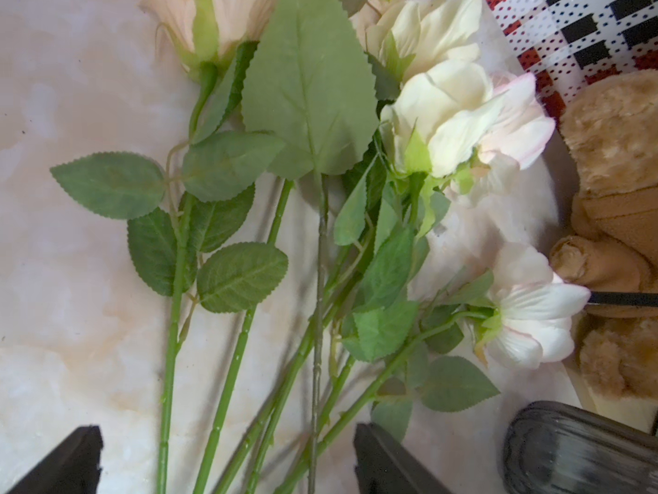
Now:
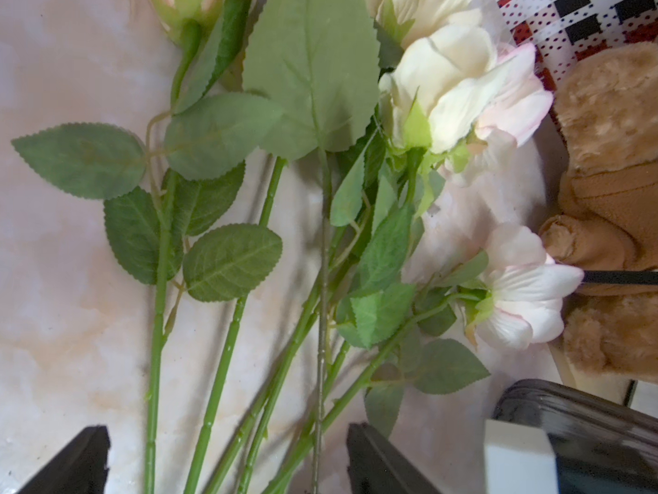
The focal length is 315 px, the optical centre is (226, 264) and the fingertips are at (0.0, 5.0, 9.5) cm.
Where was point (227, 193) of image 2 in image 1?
[237, 214]
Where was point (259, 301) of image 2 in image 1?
[268, 315]
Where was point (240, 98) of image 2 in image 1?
[248, 131]
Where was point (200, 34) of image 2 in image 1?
[216, 73]
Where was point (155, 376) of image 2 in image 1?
[169, 381]
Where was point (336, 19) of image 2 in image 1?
[330, 55]
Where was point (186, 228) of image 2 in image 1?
[200, 245]
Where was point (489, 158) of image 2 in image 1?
[494, 180]
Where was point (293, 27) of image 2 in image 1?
[288, 62]
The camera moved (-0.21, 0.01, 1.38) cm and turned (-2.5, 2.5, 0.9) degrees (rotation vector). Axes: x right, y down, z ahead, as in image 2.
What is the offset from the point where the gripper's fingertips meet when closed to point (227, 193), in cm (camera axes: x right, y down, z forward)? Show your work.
In image 1: (237, 214)
Lens distortion: small
With the camera's turn undone = (237, 214) rotated by (2.5, -2.5, -0.9) degrees = (222, 200)
Shift in y = 200 - 193 = 7 px, too small to triangulate
Depth ≈ 15.3 cm
Right of the camera ≈ 0.0 cm
Down from the camera ≈ -3.2 cm
Offset = (right, down, depth) - fingertips = (0.0, -3.2, 15.3) - (0.0, 5.0, 9.5) = (0.0, -8.2, 5.8) cm
Would the fingertips close on that exact spot? no
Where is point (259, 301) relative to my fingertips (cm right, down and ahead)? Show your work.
In image 1: (268, 315)
Lens distortion: small
With the camera's turn undone = (268, 315) rotated by (2.5, -2.5, -0.9) degrees = (255, 300)
Shift in x = 255 - 259 = -4 px, too small to triangulate
Depth ≈ 18.6 cm
Right of the camera = (x - centre x) · depth / focal length = (259 - 226) · 18.6 / 315 = 1.9 cm
Down from the camera = (y - centre y) · depth / focal length = (301 - 264) · 18.6 / 315 = 2.2 cm
Offset = (right, down, depth) - fingertips = (1.9, 2.2, 18.6) - (0.0, 5.0, 9.5) = (1.9, -2.8, 9.1) cm
Would the fingertips close on that exact spot? no
